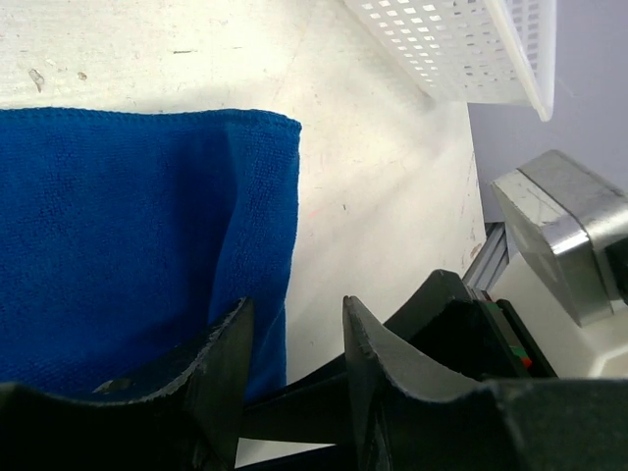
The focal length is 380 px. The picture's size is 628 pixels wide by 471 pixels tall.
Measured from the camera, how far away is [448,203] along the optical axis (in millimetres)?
431

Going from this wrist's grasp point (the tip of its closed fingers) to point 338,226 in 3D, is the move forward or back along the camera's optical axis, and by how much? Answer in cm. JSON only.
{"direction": "forward", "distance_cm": 11.9}

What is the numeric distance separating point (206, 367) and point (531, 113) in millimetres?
553

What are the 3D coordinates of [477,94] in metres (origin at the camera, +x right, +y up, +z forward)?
(0.138, 0.127, 0.334)

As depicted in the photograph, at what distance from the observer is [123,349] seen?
0.145m

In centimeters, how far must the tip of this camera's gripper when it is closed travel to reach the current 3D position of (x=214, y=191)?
6.1

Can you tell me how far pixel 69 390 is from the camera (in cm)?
13.0

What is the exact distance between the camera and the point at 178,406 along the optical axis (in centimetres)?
6.3

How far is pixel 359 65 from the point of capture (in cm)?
29.0

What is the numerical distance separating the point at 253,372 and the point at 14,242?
10.3cm

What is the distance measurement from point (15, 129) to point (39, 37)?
0.037 m

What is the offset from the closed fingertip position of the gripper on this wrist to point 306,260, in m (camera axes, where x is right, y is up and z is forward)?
(-0.001, 0.011, 0.093)

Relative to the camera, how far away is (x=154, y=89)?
16.4 centimetres

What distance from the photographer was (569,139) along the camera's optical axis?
0.491 m

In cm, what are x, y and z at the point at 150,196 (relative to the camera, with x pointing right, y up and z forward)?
(-6.9, 1.7, 15.5)

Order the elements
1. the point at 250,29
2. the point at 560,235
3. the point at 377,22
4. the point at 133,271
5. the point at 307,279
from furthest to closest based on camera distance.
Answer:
the point at 377,22, the point at 307,279, the point at 250,29, the point at 133,271, the point at 560,235

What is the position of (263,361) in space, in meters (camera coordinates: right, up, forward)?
(-0.026, -0.056, 0.175)

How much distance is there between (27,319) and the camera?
121 millimetres

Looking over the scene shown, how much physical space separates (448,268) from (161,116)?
35.4 cm

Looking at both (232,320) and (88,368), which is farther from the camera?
(88,368)

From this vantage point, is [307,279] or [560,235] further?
[307,279]

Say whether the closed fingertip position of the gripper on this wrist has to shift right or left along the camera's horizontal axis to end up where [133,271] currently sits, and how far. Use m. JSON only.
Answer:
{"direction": "left", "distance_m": 0.065}

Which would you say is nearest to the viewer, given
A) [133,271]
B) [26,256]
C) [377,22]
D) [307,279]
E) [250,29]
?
[26,256]

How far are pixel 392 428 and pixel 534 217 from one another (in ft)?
0.246

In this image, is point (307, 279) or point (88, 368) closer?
point (88, 368)

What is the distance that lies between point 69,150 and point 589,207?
6.38 inches

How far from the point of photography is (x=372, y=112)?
0.302 m
